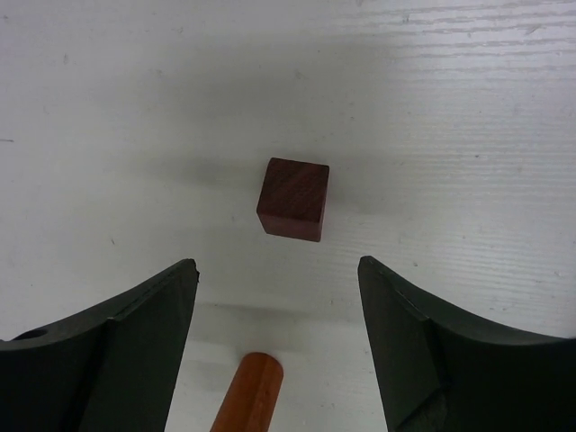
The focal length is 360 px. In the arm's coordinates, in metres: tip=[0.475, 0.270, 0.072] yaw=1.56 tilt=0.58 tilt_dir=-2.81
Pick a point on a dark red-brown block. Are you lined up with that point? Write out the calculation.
Dark red-brown block: at (292, 197)
Spot straight below the gripper: (293, 236)
Offset right in the image: about 0.002 m
Offset up in the image: about 0.022 m
Image right, in the arm's axes = (cos(yaw), sin(yaw)) = (cos(1.56), sin(1.56)) = (0.011, 1.000)
Image up, in the arm's axes = (-sin(yaw), cos(yaw)) = (-1.000, 0.011)
Move = offset right * image right + offset up * image up = 0.002 * (0.011, 1.000) + 0.022 * (-1.000, 0.011) = (-0.022, 0.002) m
Goal = tip + move = (0.475, 0.270) + (-0.022, 0.002) = (0.453, 0.272) m
Length of the move = sqrt((-0.022)^2 + 0.002^2) = 0.022 m
Lined up (within 0.02 m)? 0.022 >= 0.02, so no
